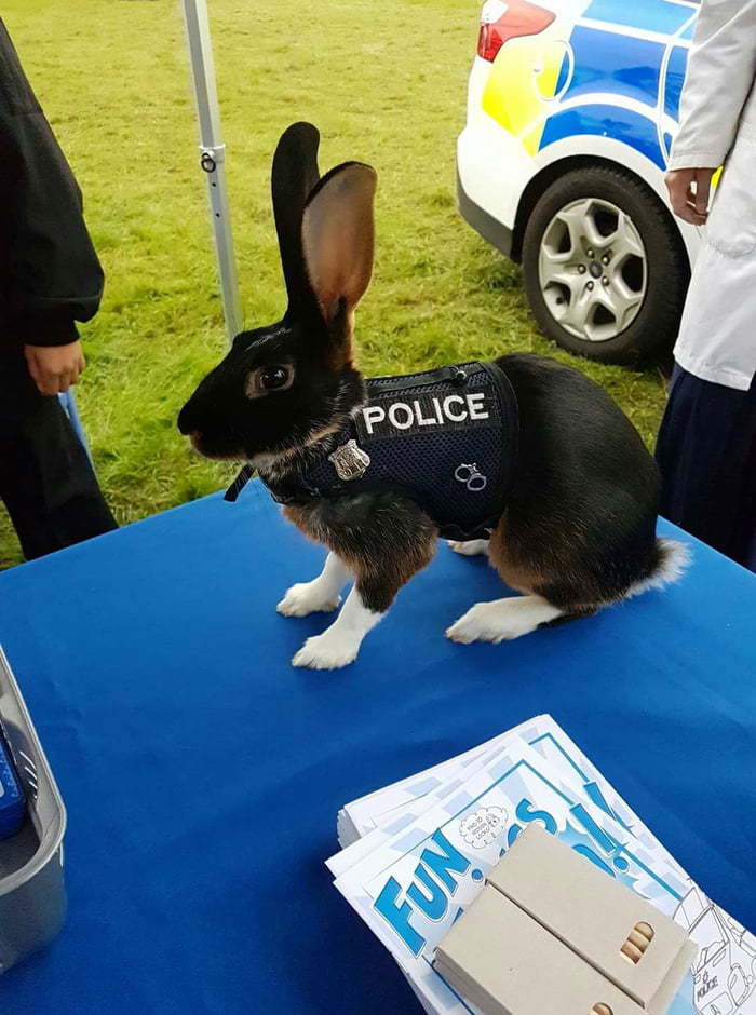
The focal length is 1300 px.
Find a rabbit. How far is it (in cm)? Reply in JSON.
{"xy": [386, 525], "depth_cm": 102.5}
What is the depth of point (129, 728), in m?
1.00
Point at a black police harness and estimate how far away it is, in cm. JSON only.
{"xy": [420, 448], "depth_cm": 101.4}
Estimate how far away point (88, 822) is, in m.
0.94
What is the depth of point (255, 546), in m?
1.18
